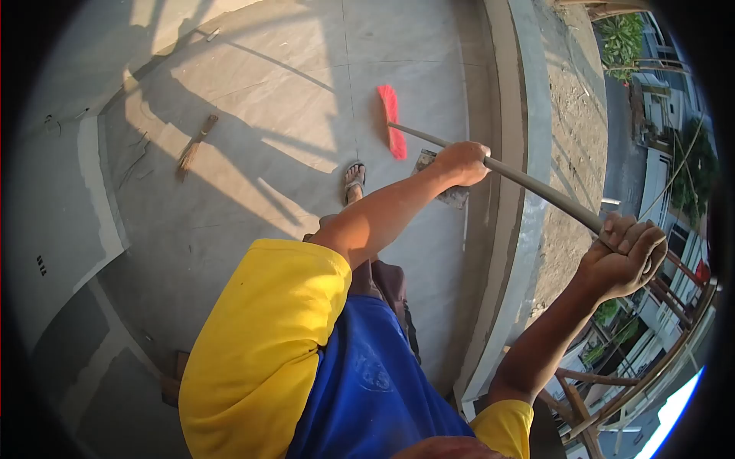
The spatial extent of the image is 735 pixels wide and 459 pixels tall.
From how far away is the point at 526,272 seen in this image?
1.04 m

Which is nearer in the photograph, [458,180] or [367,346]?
[367,346]

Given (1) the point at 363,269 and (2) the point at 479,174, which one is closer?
(2) the point at 479,174

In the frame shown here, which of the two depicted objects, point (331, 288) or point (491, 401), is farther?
point (491, 401)

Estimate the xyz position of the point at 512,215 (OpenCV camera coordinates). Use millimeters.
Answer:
(735, -75, 1032)

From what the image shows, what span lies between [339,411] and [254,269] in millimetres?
149

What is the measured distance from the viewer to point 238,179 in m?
1.22

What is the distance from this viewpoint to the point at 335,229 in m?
0.30

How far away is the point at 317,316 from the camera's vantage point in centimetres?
19.6

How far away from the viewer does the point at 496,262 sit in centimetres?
122.8

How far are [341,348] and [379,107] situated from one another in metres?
1.13

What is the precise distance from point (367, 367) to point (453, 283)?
1.40m

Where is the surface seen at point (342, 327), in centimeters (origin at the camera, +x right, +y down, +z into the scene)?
(-2.8, 10.7, 24.3)

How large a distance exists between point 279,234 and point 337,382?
132.2 cm

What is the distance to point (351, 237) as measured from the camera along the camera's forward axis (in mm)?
303

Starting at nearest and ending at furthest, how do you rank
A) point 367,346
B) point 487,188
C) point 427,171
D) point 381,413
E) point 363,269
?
point 381,413 → point 367,346 → point 427,171 → point 363,269 → point 487,188

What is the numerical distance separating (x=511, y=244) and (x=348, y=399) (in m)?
1.15

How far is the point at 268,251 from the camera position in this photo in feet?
0.76

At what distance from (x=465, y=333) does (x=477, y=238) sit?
81.3 centimetres

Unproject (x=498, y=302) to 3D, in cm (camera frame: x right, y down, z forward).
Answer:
(75.2, 41.7, 116.3)

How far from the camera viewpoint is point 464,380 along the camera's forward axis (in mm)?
1643

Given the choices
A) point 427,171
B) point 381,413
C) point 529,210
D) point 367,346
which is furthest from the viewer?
point 529,210

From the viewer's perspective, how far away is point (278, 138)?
3.737 feet
